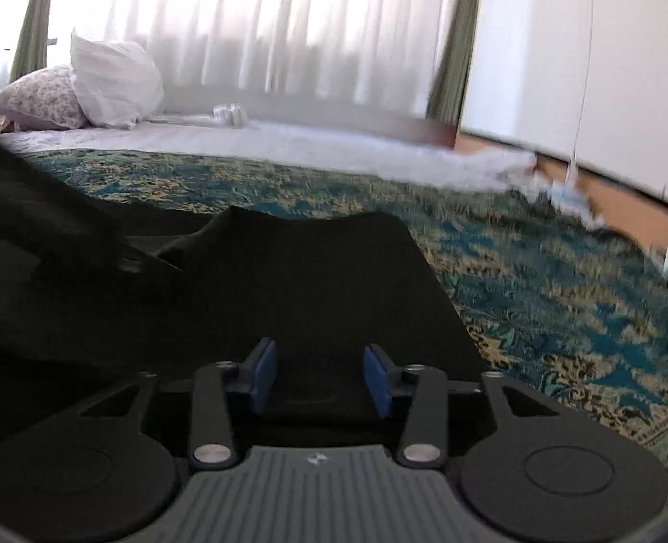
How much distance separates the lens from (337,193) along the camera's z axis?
1.620 ft

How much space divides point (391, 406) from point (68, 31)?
6.894 ft

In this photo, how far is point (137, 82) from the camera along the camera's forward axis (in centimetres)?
99.5

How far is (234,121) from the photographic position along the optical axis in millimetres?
1168

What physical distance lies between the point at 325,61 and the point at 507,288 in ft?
5.193

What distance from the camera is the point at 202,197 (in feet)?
1.232

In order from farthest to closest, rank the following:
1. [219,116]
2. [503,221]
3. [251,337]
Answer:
[219,116]
[503,221]
[251,337]

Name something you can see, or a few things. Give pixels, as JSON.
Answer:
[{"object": "white sheet", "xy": [275, 140]}]

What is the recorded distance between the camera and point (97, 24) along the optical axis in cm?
115.9

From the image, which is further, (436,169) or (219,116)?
(219,116)

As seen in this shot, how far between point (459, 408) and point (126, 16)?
1.961m

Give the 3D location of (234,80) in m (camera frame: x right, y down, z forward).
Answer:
(-0.456, -0.886, 1.453)

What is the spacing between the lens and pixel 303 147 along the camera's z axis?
34.09 inches

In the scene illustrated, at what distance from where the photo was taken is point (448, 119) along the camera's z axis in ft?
5.283

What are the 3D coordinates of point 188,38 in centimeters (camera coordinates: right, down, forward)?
(-66.9, -108.6, 132.1)

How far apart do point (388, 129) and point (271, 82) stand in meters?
0.612

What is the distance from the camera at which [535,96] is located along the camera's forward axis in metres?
1.038

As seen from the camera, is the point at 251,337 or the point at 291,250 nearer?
the point at 251,337
